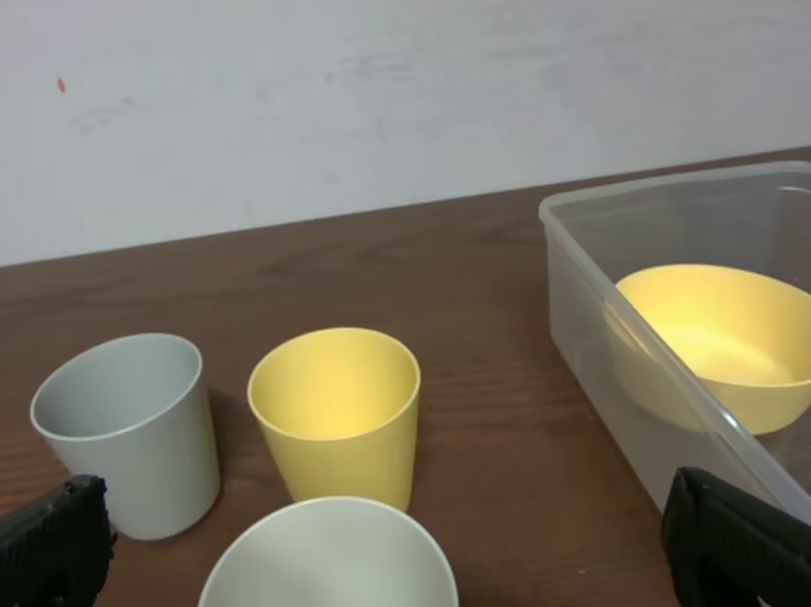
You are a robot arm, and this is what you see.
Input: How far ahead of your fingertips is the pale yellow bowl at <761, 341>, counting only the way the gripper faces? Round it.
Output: 23 centimetres
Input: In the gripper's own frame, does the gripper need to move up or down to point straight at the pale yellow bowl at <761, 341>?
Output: Down
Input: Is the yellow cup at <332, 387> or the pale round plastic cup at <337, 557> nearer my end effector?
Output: The pale round plastic cup
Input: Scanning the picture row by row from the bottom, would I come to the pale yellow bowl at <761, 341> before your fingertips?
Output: No
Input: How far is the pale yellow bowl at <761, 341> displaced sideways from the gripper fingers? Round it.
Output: Right by 23 centimetres
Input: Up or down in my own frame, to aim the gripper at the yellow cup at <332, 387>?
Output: Down
